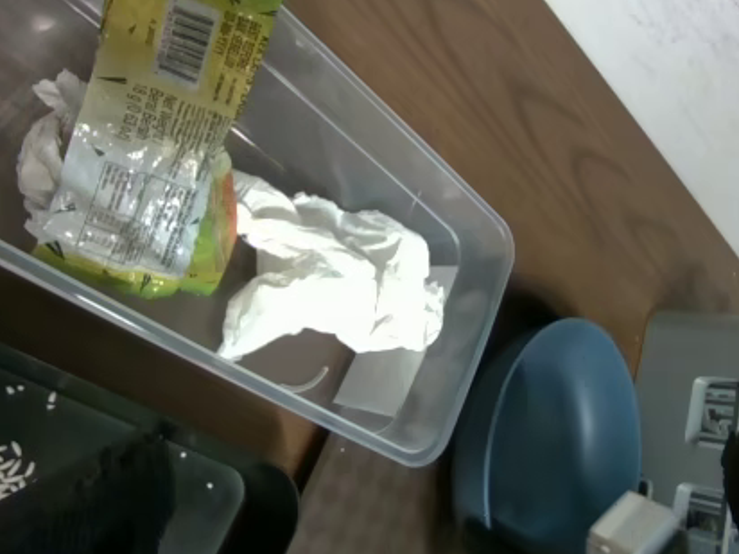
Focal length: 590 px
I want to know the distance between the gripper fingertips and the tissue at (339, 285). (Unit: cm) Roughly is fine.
20 cm
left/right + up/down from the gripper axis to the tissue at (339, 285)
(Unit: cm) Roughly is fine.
left by 5 cm, then down by 7 cm
